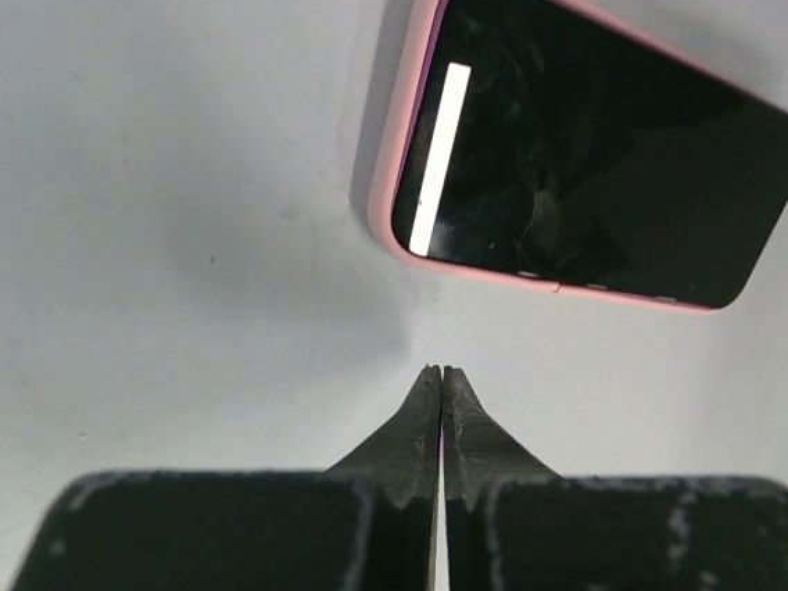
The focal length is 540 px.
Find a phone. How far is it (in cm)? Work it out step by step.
Location: (562, 156)
Edges: (562, 290), (624, 25)
Size in the image = sqrt((624 - 562)^2 + (290 - 25)^2) = 272 px
True size ≈ 7.5 cm
Depth = focal length * true size / size in the image = 540 * 7.5 / 272 = 14.9 cm
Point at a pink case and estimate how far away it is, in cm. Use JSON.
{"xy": [403, 93], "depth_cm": 13.1}
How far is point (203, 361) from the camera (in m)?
0.136
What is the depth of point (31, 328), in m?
0.118
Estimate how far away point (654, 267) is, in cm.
18.2
